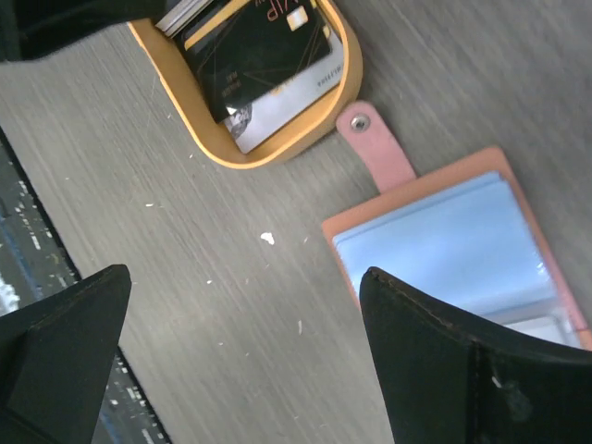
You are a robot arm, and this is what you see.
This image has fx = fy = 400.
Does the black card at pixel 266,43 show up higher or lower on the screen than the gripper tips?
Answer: Higher
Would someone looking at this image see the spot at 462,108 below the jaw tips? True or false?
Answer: False
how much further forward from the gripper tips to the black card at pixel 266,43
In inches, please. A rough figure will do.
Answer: Around 6 inches
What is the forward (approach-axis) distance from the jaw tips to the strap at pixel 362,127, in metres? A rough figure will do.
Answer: Around 0.10 metres
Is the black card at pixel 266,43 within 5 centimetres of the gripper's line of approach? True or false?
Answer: True
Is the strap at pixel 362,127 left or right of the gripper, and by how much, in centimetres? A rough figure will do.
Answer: Right 6 centimetres
